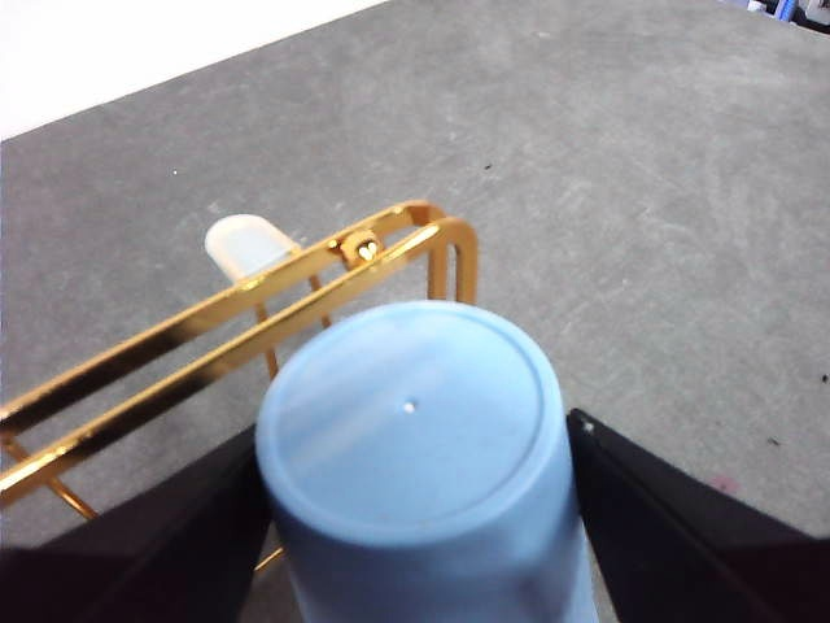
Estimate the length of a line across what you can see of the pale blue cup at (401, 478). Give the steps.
True span ≈ 4.9 cm
Opposite edges: (271, 501), (568, 450)
Apparent span = √((568 - 271)² + (501 - 450)²) = 301 px
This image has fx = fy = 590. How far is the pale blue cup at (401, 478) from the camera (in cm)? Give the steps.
Depth = focal length · true span / apparent span = 590 · 4.9 / 301 = 9.6 cm
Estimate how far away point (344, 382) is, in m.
0.11
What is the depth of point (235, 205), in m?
0.40
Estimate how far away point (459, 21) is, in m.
0.58
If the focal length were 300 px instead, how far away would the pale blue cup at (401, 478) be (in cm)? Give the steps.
Depth = focal length · true span / apparent span = 300 · 4.9 / 301 = 4.9 cm
